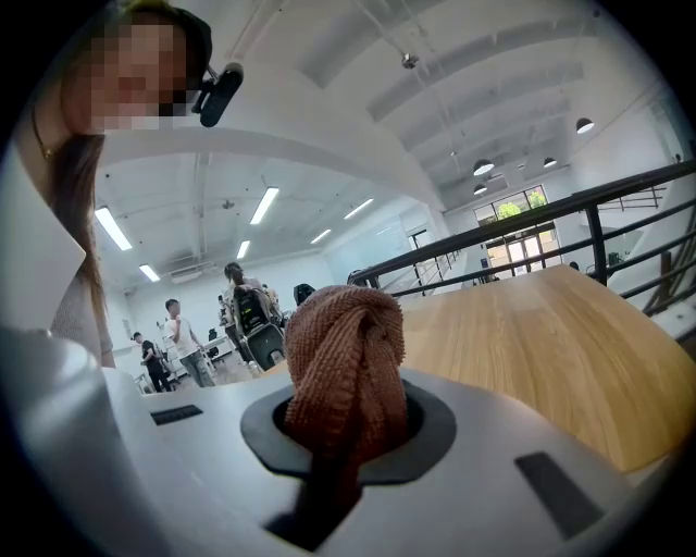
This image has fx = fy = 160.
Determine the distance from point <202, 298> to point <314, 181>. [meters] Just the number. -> 5.685
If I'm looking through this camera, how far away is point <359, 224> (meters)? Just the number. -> 6.187
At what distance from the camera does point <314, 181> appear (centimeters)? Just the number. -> 395.6
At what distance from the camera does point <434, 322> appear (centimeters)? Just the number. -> 59.2
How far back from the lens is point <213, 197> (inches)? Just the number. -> 108.3
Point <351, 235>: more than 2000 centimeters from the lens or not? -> No
